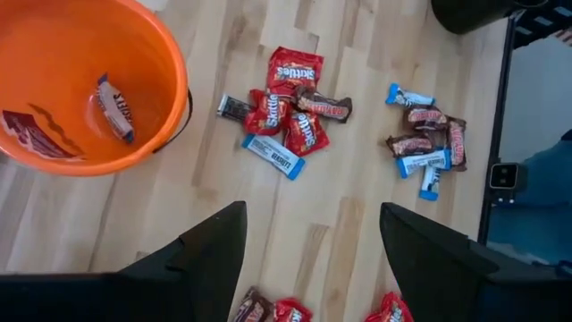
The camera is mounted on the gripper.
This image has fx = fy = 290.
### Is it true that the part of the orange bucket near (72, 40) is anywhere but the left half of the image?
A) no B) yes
A)

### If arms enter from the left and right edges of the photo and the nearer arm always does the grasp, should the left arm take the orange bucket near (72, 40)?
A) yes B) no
A)

